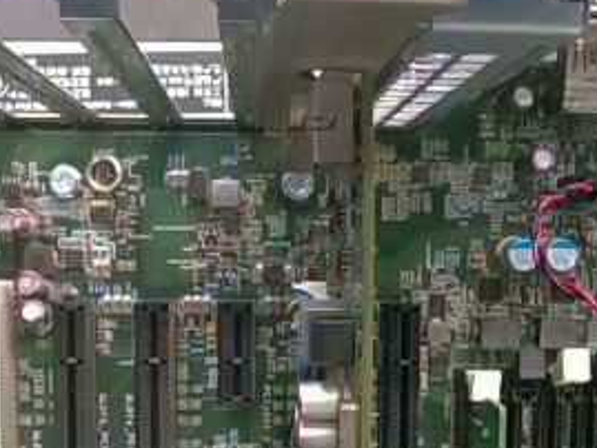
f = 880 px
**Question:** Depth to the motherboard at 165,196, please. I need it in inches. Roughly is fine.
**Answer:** 9in

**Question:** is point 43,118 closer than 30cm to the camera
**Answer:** Yes

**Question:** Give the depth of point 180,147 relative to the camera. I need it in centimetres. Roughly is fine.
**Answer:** 22cm

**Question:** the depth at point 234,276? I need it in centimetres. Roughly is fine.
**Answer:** 22cm

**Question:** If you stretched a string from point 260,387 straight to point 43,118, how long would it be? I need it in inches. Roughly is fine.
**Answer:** 3in

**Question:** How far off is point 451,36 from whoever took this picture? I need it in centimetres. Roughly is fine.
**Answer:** 12cm

